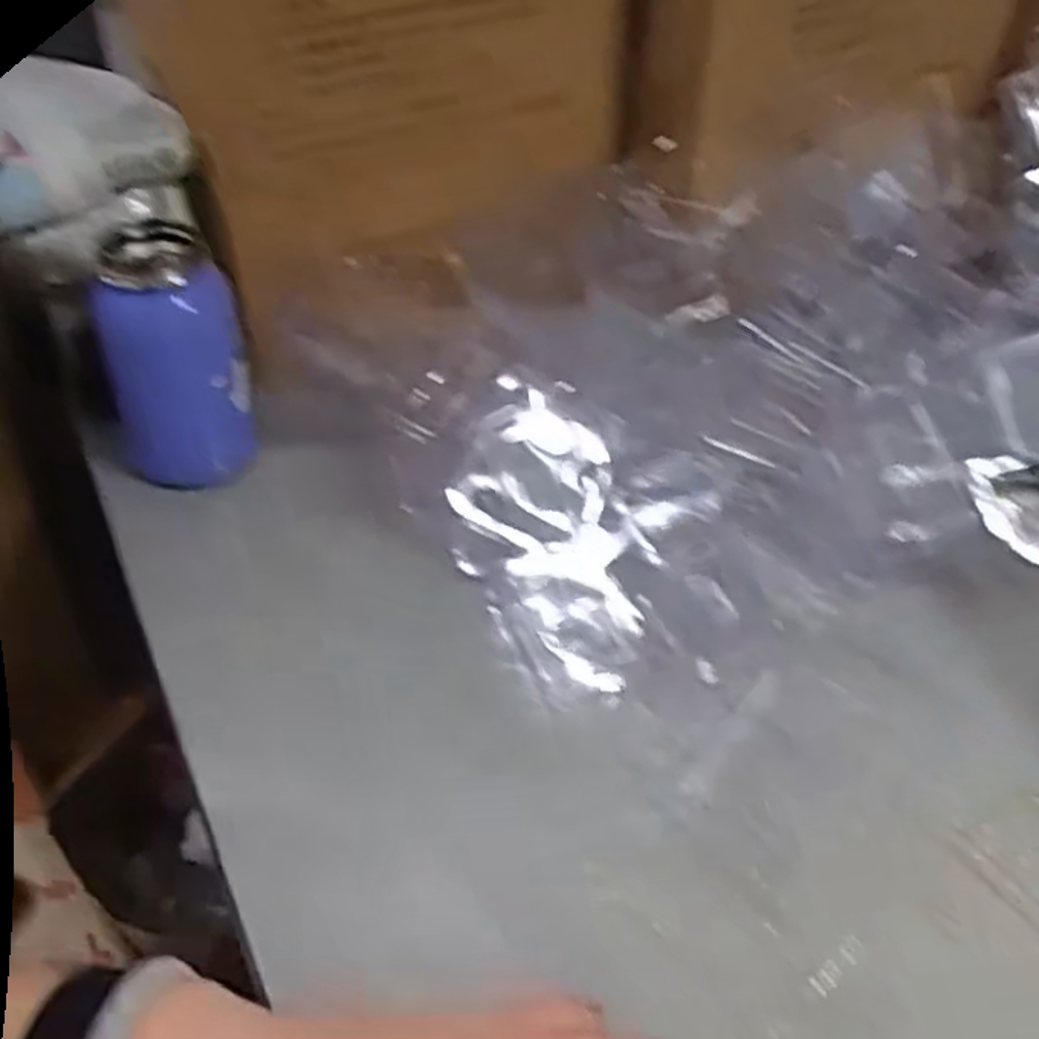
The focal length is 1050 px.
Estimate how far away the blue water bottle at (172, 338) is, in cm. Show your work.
Edges: (140, 221), (209, 487)
Physical span ≈ 15.6 cm
Span in the image = √((209 − 140)² + (487 − 221)²) = 275 px
Depth = focal length × physical span / span in the image = 1050 × 15.6 / 275 = 59.6 cm
